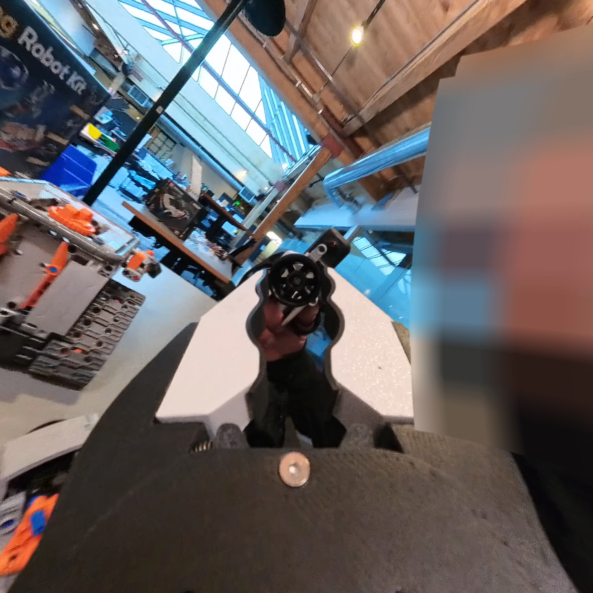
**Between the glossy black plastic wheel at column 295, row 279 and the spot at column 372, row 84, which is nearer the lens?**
the glossy black plastic wheel at column 295, row 279

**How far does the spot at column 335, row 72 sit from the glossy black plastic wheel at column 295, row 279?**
447.2 cm

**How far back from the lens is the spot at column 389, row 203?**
416.7 cm

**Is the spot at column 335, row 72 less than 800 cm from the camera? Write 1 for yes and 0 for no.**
1

